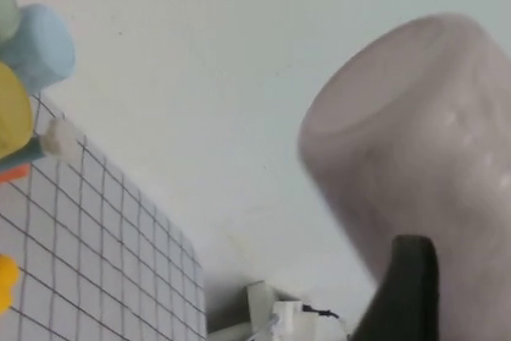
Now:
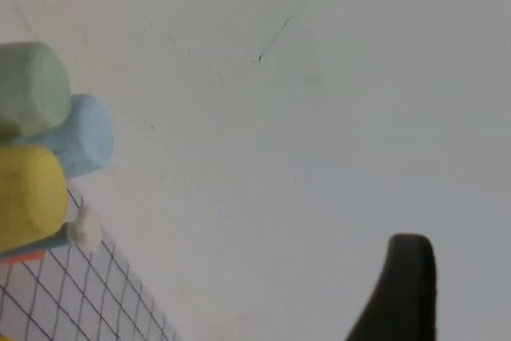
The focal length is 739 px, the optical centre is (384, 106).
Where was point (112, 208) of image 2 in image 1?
[96, 120]
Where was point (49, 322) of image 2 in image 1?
[47, 236]
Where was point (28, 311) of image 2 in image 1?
[23, 228]
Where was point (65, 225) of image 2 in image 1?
[36, 137]
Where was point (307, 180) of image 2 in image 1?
[288, 70]
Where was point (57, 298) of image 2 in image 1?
[53, 213]
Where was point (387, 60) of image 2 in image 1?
out of view
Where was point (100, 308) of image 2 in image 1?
[100, 218]
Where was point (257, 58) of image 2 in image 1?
out of view
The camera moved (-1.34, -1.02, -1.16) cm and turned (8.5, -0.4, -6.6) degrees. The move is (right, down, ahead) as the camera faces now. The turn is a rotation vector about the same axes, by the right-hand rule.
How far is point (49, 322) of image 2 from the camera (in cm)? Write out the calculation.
Match in image 1: (47, 236)
Lens distortion: small
Without the rotation = (47, 236) rotated by (-8.5, 0.4, 6.6) degrees = (22, 311)
Shift in x = 22 - 49 = -27 px
Pixels from centre = 22 - 384 = -362 px
Depth = (focal length * move right - pixels from centre * move ahead) / shift = (739 * (-1.34) - (-362) * (-1.16)) / (-27) = (-990.26 - 419.92) / (-27) = -1410.18 / (-27) = 52.2 cm
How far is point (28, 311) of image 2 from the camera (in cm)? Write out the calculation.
Match in image 1: (23, 228)
Lens distortion: small
Without the rotation = (23, 228) rotated by (-8.5, 0.4, 6.6) degrees = (0, 299)
Shift in x = 0 - 28 = -28 px
Pixels from centre = 0 - 384 = -384 px
Depth = (focal length * move right - pixels from centre * move ahead) / shift = (739 * (-1.34) - (-384) * (-1.16)) / (-28) = (-990.26 - 445.44) / (-28) = -1435.7 / (-28) = 51.3 cm
